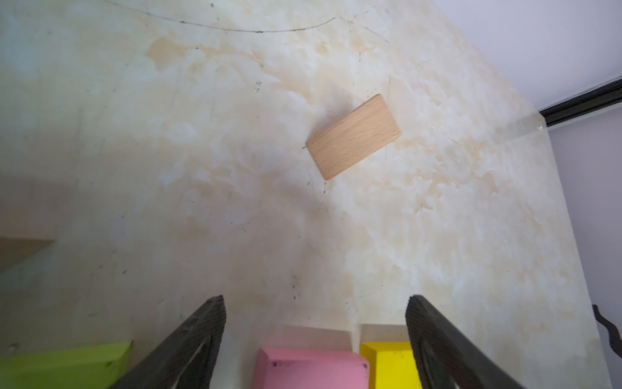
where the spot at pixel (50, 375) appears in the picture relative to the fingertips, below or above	below
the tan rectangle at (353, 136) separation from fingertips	9.8 centimetres
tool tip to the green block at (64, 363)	8.4 centimetres
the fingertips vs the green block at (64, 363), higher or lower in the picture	higher
